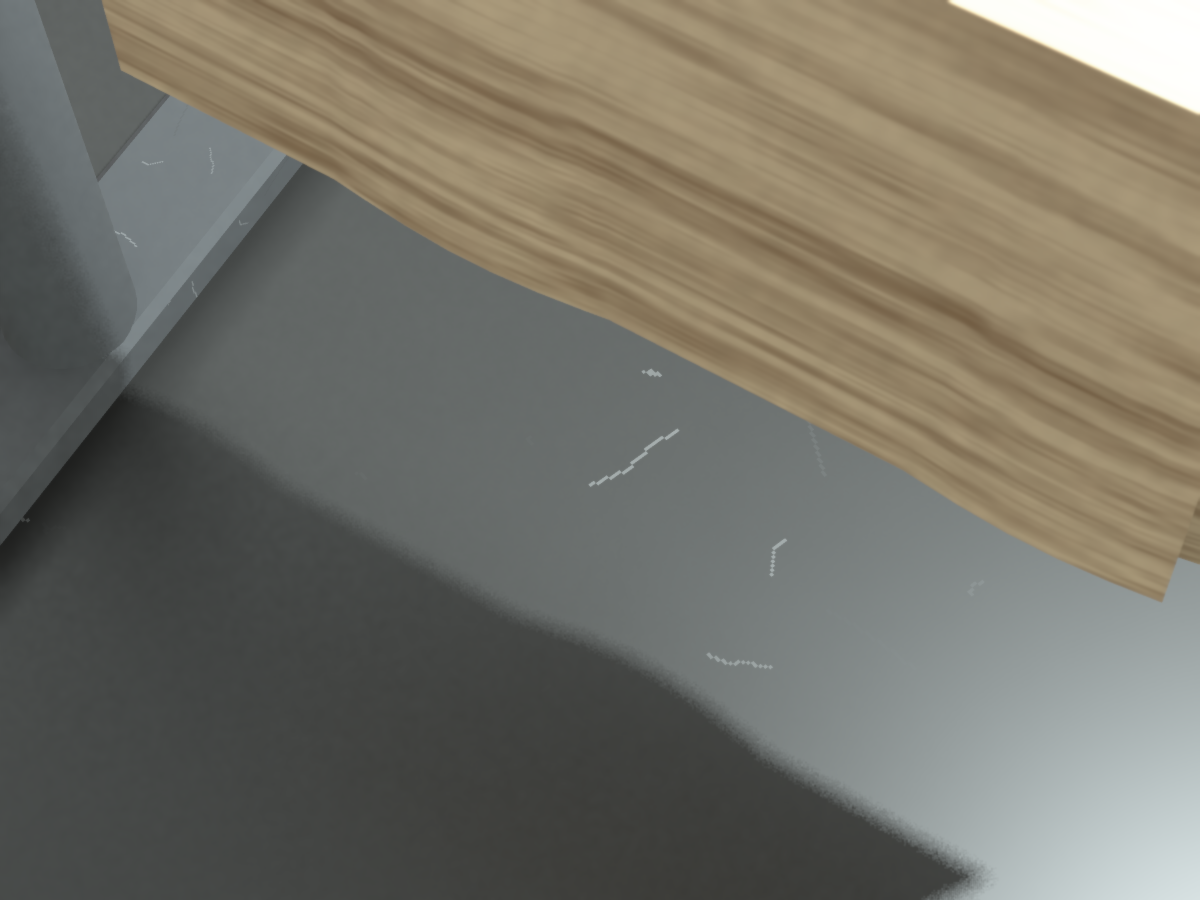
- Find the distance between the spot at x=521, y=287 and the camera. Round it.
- ~54cm
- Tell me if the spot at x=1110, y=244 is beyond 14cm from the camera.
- yes
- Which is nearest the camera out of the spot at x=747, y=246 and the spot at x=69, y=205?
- the spot at x=747, y=246
